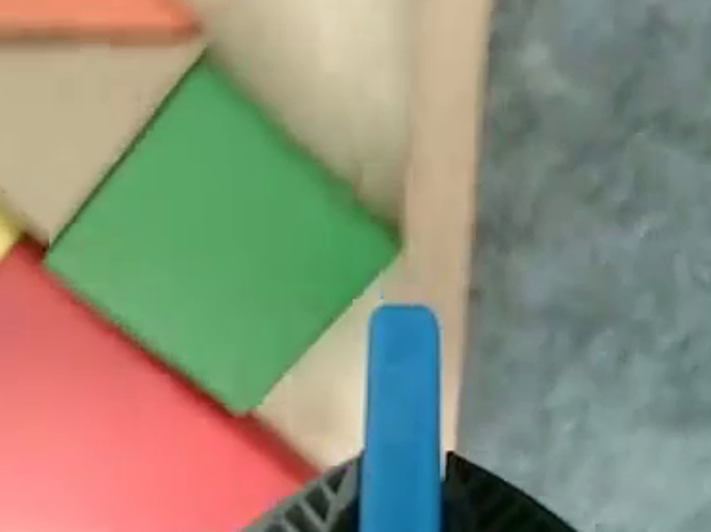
Query: how wide is the green square, more than 70 mm?
Result: no
Query: What's the camera's distance to the red triangle?
Result: approximately 128 mm
Query: What is the distance between the square wooden tray near (x=446, y=167) and the red triangle near (x=57, y=432), measured point to point?
Result: approximately 69 mm
